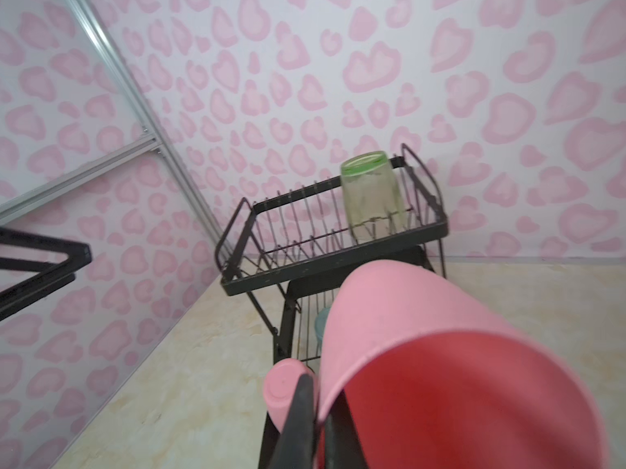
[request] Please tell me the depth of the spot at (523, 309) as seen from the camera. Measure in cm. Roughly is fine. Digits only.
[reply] 44
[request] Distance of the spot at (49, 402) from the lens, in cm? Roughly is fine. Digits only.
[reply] 59
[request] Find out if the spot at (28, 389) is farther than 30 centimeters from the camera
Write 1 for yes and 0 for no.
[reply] 1
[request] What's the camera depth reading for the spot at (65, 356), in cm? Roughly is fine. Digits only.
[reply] 61
